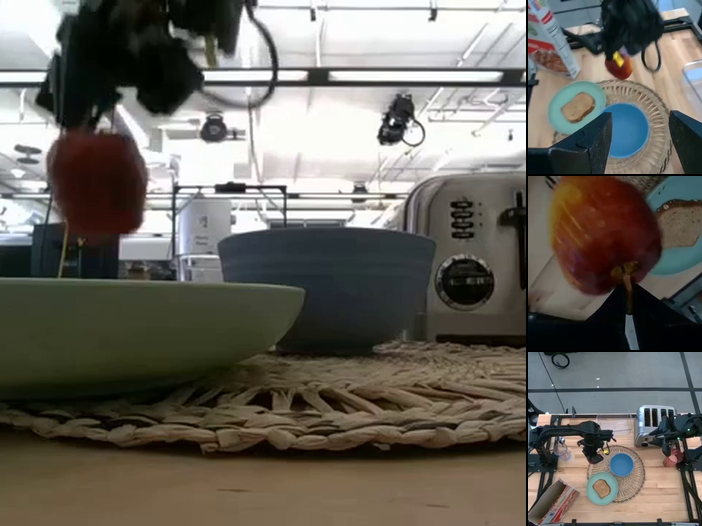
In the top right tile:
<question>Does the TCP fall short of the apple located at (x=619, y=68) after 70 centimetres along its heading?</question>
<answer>no</answer>
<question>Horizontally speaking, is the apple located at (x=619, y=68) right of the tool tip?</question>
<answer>no</answer>
